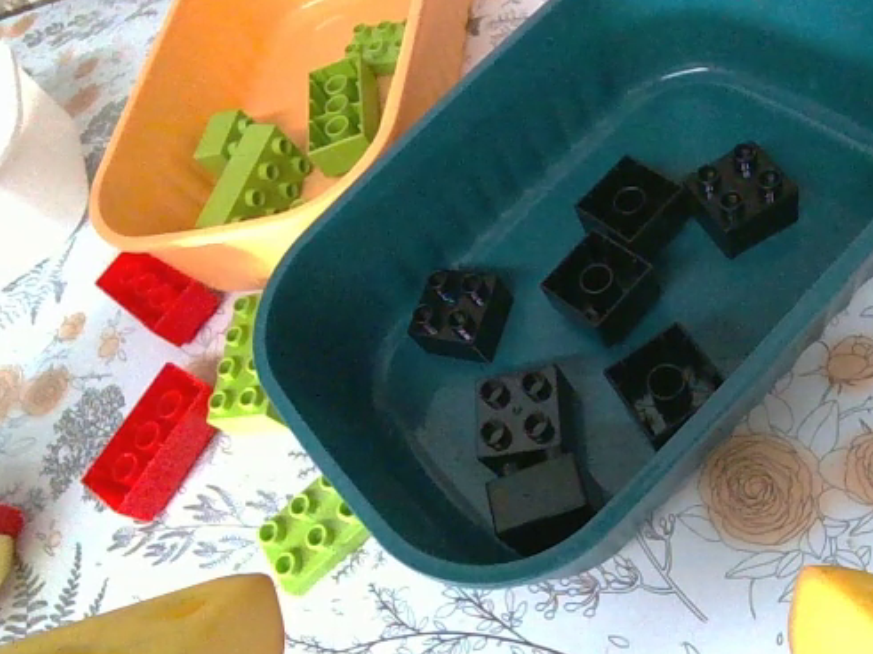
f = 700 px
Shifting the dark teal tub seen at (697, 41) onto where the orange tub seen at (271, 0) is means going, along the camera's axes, 235 millimeters left, 81 millimeters up and 127 millimeters forward.
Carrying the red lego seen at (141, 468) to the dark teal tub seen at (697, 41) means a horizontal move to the right in the frame.
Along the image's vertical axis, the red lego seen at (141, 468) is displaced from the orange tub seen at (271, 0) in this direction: down.
